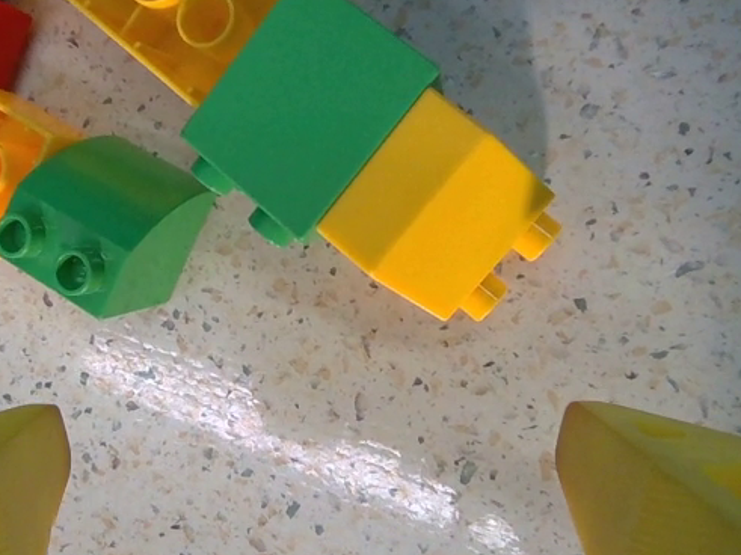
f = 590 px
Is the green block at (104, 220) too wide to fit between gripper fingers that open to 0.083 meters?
No
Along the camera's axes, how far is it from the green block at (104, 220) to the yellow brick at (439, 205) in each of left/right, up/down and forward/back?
Right: 0.064 meters / up: 0.003 meters / back: 0.021 meters
